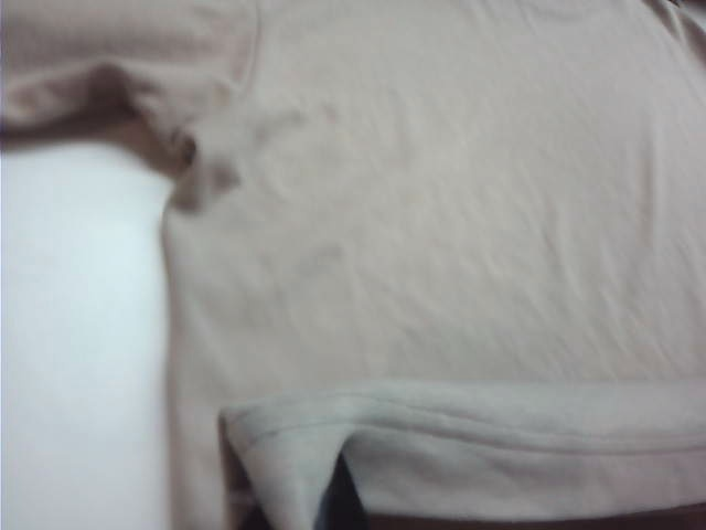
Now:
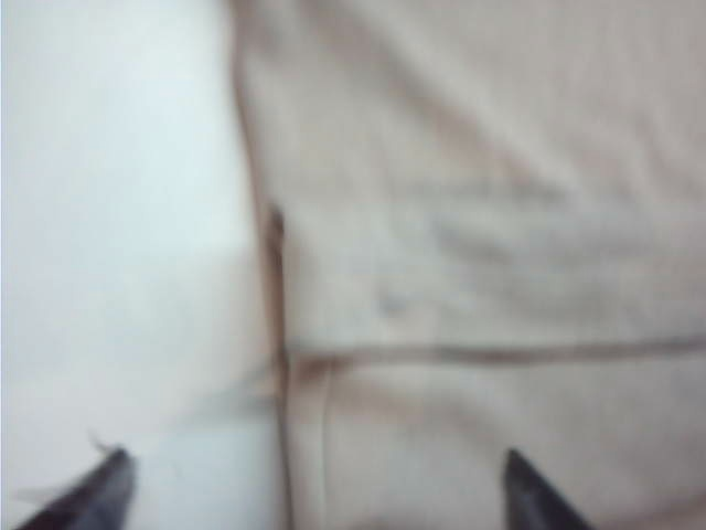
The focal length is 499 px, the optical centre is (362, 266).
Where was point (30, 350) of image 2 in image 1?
out of view
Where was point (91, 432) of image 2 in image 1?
out of view
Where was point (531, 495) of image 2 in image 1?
on the gripper
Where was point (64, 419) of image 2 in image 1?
out of view
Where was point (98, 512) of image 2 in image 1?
on the gripper
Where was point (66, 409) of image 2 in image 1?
out of view
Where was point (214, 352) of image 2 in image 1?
out of view
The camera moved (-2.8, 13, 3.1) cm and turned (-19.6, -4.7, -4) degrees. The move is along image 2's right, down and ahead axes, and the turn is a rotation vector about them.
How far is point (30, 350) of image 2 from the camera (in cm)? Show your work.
Same point in image 1: out of view, so can't triangulate
Depth ≈ 12.3 cm
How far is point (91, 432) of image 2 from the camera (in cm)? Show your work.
Same point in image 1: out of view, so can't triangulate
Depth ≈ 12.7 cm
